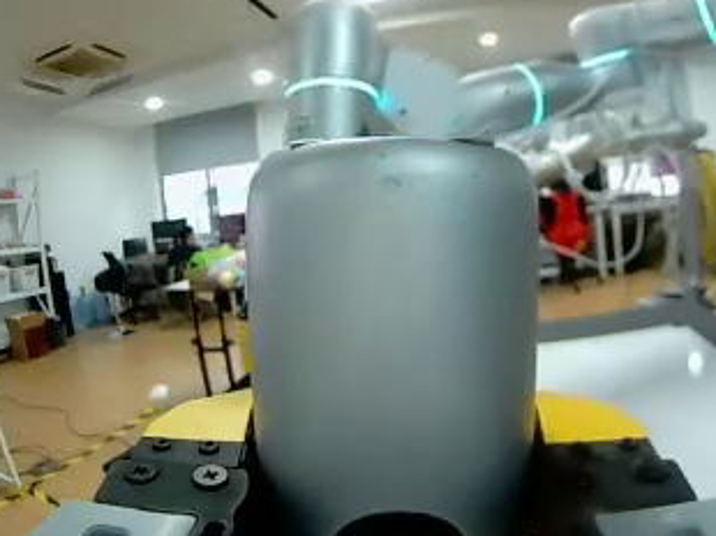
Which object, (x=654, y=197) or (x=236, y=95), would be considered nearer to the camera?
(x=654, y=197)

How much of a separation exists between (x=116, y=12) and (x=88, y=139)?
2.449m

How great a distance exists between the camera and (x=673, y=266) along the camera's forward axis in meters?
1.966

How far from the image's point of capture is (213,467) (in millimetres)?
75

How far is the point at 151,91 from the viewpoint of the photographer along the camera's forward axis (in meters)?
4.595

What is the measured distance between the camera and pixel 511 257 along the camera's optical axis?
75 millimetres

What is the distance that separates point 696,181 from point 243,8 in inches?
126.88

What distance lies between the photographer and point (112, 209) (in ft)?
17.027

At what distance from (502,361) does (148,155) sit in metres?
6.338

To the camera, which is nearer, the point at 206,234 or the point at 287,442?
the point at 287,442

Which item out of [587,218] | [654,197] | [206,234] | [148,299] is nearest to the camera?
[654,197]

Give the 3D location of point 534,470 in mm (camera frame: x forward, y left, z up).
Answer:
(82, -31, -39)

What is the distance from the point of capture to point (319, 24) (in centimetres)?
46.4

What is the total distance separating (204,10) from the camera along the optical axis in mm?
3145

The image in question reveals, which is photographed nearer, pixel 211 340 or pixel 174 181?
pixel 211 340

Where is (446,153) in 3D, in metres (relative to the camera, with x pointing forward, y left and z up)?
(0.070, -0.013, 0.017)

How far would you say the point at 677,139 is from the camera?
1.717 m

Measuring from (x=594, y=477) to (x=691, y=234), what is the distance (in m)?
2.313

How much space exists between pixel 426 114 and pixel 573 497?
525mm

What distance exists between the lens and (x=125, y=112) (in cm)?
491.1

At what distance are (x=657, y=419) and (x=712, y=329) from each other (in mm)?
307

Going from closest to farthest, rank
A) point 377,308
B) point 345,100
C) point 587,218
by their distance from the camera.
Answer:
1. point 377,308
2. point 345,100
3. point 587,218

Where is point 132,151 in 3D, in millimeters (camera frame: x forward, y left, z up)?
(5435, 2787, 1319)
